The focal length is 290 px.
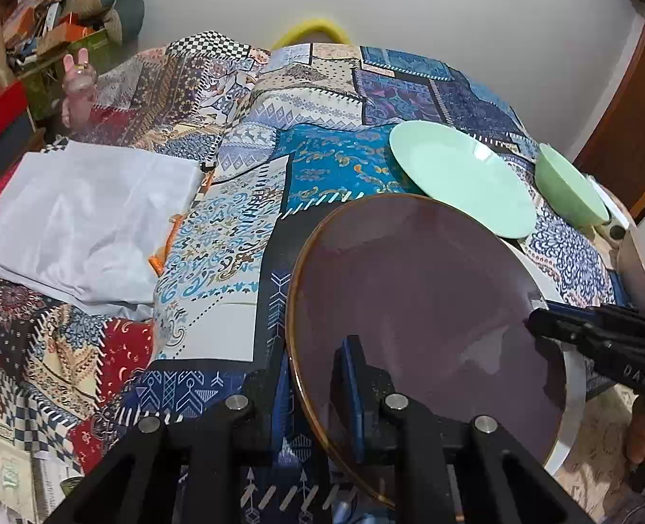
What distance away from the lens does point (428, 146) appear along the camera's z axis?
1.004ft

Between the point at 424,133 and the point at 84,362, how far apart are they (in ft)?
1.553

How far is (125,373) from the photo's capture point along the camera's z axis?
0.219 meters

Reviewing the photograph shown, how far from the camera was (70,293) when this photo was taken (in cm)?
29.3

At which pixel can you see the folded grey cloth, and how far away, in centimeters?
[80,222], 33.1 centimeters

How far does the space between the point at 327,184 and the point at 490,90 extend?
0.798 meters

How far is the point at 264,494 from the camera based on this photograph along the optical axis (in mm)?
105

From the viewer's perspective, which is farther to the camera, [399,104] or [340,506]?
[399,104]

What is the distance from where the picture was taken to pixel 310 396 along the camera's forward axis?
10.6cm

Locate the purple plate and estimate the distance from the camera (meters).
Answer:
(419, 308), 0.159 meters

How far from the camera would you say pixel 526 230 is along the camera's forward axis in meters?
0.239

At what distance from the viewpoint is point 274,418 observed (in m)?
0.075

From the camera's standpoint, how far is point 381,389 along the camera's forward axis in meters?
0.088

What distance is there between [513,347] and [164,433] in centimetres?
19.9

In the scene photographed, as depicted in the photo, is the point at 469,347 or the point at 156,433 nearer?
the point at 156,433

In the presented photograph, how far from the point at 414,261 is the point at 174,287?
0.176 meters

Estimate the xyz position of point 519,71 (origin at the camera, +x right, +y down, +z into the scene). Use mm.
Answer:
(1214, -1190, 1213)

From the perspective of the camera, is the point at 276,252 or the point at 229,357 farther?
the point at 276,252

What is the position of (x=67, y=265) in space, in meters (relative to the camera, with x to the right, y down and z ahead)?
(-0.369, 0.001, 0.306)
